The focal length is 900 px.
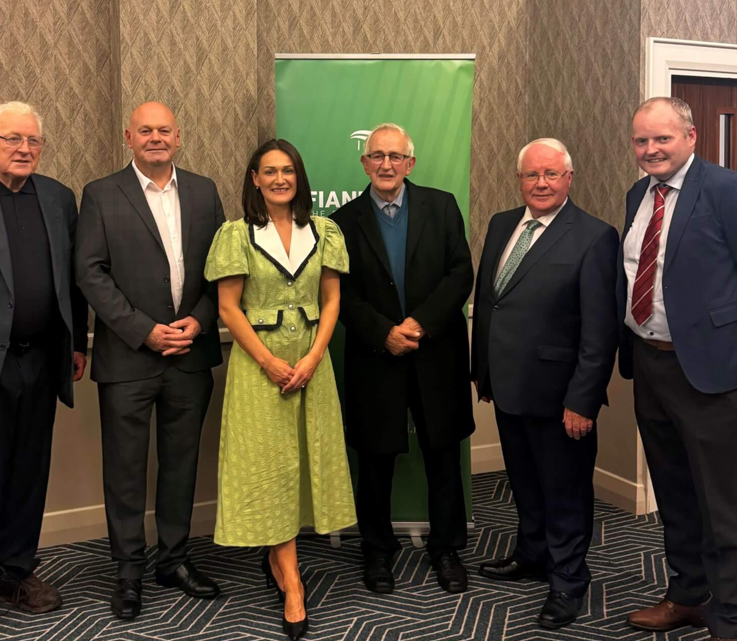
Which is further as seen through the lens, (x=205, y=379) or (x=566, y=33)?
(x=566, y=33)

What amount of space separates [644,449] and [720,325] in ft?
1.72

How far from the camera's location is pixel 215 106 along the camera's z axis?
13.3 feet

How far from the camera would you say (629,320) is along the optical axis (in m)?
2.98

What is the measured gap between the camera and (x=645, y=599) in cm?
339

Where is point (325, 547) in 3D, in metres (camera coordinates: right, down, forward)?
(-0.19, 1.01, 3.99)

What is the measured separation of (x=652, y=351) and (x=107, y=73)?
2683mm

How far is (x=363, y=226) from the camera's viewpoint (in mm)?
3503

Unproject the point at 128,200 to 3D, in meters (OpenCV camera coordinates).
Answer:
(-0.87, -0.44, 3.25)

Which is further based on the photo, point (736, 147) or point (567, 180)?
point (736, 147)

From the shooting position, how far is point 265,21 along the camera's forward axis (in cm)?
448

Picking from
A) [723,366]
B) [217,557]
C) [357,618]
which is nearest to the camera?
[723,366]

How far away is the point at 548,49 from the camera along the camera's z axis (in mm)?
4938

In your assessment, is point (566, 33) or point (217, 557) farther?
point (566, 33)

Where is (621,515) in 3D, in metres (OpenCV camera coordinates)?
(1.24, 0.95, 4.45)

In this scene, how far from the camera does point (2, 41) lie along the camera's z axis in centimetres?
385

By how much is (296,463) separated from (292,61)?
1.78 meters

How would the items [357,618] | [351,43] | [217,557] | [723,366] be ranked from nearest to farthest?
1. [723,366]
2. [357,618]
3. [217,557]
4. [351,43]

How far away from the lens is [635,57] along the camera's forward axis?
4356 millimetres

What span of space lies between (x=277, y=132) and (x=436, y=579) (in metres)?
2.00

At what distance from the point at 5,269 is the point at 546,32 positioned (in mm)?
3229

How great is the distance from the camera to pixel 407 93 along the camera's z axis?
3.97 m

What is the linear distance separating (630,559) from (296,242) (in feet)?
6.46
